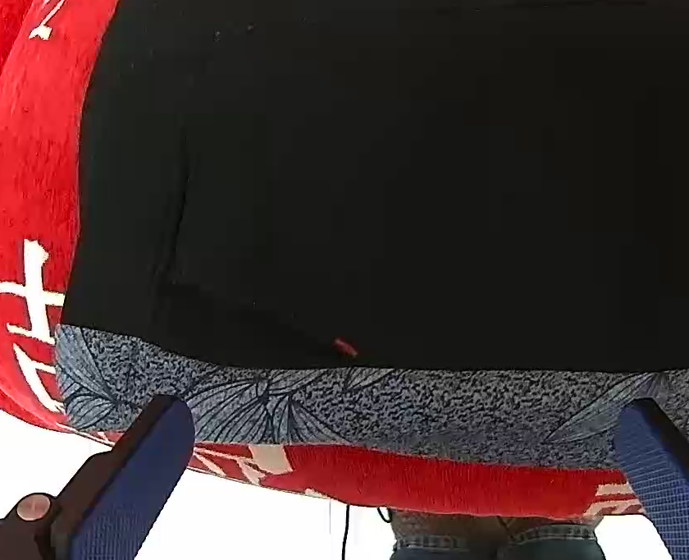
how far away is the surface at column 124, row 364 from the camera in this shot 7.9 in.
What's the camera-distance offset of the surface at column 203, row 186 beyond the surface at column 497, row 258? 1.1 in.
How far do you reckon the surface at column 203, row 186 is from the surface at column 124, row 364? 3.3 in.
